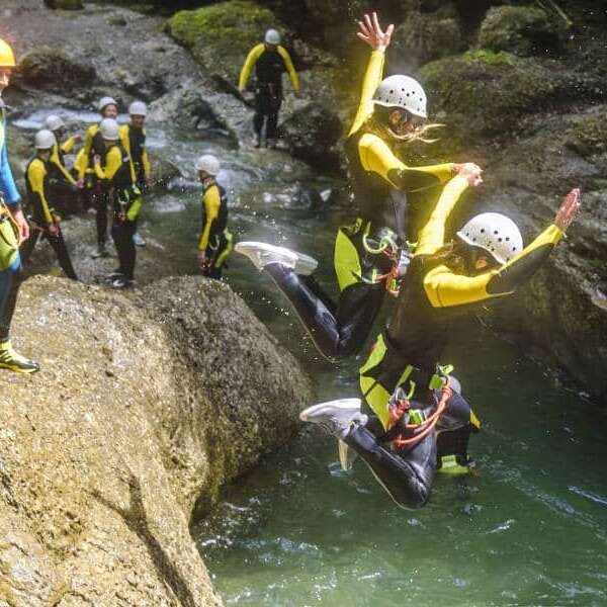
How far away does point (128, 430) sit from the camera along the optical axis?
4805 millimetres

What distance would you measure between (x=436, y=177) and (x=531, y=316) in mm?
4772

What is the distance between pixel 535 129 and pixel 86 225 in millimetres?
6953

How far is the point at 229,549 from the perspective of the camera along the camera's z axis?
566cm

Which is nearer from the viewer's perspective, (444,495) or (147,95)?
(444,495)

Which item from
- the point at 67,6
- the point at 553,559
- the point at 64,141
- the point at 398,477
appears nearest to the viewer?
the point at 398,477

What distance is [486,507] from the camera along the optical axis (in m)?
6.55

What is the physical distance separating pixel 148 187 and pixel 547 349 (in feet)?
25.2

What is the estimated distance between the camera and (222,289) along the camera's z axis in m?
7.16

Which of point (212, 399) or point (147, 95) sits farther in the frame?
point (147, 95)

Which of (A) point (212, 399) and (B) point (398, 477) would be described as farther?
(A) point (212, 399)

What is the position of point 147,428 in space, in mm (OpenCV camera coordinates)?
(-1077, 861, 5117)

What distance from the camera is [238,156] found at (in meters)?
15.5

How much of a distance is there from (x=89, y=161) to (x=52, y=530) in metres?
7.94

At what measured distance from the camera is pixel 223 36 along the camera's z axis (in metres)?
19.1

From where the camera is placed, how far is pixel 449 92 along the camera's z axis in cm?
1138

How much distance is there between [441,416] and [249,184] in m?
9.69

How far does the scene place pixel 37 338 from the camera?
4.95 metres

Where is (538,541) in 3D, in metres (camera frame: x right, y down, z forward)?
(1.96, 1.98, 6.18)

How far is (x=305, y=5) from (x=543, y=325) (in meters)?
13.5

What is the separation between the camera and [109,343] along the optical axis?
17.9 feet

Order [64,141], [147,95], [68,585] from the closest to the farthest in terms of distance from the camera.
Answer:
[68,585]
[64,141]
[147,95]

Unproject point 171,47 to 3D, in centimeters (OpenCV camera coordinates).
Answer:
(-341, -663, 1920)
